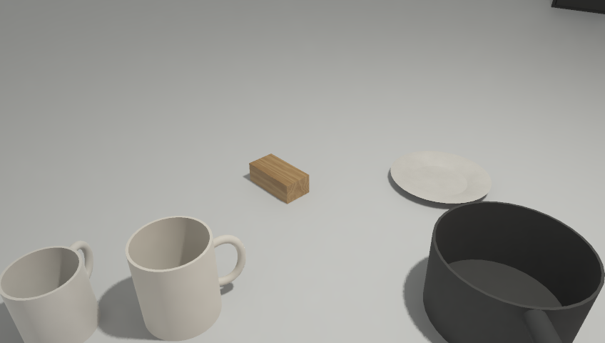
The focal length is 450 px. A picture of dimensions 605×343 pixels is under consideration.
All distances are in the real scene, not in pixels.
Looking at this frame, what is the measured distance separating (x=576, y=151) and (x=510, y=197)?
0.780 ft

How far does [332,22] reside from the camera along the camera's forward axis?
1684mm

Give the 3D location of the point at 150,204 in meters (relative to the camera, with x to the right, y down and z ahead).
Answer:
(-0.240, 0.052, 0.713)

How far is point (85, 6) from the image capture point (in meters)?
1.93

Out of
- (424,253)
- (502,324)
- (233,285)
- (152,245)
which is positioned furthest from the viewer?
(424,253)

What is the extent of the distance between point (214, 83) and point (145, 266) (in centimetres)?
71.8

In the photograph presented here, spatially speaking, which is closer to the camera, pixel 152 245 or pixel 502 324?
pixel 502 324

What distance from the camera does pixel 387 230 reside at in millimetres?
658

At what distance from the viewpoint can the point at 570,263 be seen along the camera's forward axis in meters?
0.52

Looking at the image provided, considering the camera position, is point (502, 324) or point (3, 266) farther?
point (3, 266)

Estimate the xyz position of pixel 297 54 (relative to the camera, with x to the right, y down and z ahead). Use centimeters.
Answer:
(-1.4, -35.0, 135.8)

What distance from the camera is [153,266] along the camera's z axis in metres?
0.53

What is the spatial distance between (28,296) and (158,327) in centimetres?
15.5

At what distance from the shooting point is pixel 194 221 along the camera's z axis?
51.3cm

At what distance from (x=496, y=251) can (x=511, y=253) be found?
18mm

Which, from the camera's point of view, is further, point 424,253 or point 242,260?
point 424,253

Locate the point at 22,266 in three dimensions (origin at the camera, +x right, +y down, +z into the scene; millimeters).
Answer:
(-305, 103, 492)

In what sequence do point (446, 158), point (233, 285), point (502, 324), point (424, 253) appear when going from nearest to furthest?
point (502, 324) → point (233, 285) → point (424, 253) → point (446, 158)

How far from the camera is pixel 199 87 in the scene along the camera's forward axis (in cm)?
113.4

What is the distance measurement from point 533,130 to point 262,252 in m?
0.65

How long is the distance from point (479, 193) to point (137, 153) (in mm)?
610

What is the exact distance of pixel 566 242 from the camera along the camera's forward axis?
51.9cm

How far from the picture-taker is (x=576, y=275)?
508 mm
